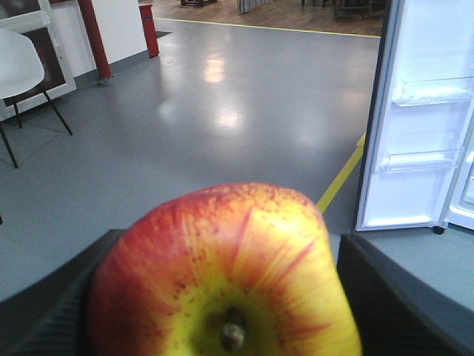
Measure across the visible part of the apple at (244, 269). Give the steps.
Real span ≈ 6.1 cm
Edges: (96, 269), (335, 269)
Span in pixels = 335 − 96 = 239 px
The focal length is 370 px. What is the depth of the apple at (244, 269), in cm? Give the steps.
Depth = focal length × real span ÷ span in pixels = 370 × 6.1 ÷ 239 = 9.4 cm
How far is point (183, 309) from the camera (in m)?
0.09
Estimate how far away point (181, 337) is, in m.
0.09
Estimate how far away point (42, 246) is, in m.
1.80
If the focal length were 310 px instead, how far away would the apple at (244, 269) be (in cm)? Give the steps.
Depth = focal length × real span ÷ span in pixels = 310 × 6.1 ÷ 239 = 7.9 cm
